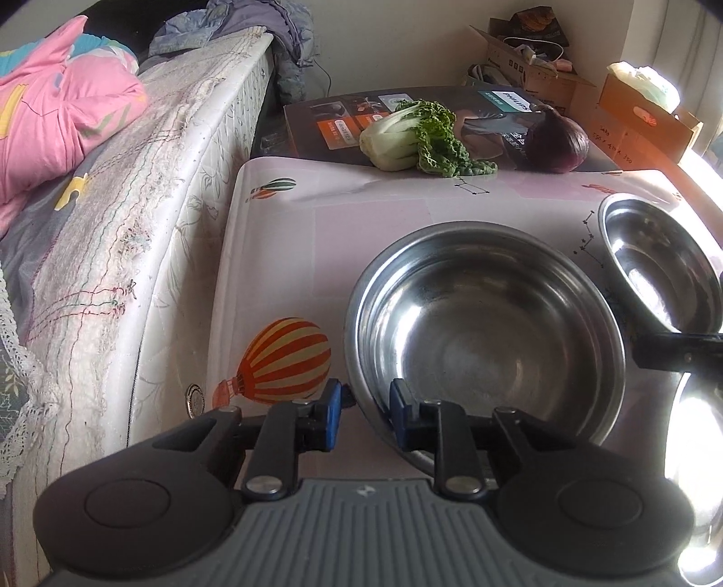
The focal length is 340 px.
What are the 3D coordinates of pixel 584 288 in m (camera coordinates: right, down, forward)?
(0.139, -0.013, 0.180)

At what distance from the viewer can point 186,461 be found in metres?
0.063

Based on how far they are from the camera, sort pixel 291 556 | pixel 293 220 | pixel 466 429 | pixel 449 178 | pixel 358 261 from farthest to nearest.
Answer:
pixel 449 178
pixel 293 220
pixel 358 261
pixel 466 429
pixel 291 556

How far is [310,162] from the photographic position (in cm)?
38.7

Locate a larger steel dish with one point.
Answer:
(696,474)

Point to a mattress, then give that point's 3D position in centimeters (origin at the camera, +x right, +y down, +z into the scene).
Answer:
(136, 203), at (-21.8, -10.0, 25.8)

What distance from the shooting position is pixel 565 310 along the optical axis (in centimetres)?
18.8

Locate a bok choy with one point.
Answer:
(407, 136)

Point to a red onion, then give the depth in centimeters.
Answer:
(558, 140), 36.0 centimeters

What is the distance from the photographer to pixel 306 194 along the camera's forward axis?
1.043 feet

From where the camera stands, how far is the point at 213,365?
23.7 cm

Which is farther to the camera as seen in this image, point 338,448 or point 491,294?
point 491,294

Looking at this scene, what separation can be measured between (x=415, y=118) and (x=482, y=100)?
1.019 ft

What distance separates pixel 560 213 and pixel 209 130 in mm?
459

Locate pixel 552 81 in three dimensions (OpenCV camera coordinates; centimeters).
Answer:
(80.7, -97.0, 102.5)

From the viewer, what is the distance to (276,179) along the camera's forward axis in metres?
0.342

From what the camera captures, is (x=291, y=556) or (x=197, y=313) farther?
(x=197, y=313)

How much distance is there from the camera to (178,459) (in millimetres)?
63

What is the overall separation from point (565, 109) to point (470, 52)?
21.39 inches

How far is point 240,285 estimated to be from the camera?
26.4 cm

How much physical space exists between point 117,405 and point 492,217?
0.343m
